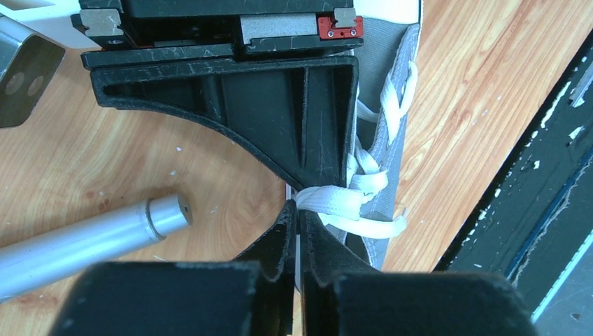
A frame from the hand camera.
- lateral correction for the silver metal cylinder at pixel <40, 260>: left
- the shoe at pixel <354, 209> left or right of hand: right
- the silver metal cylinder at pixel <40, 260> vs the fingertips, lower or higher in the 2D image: lower
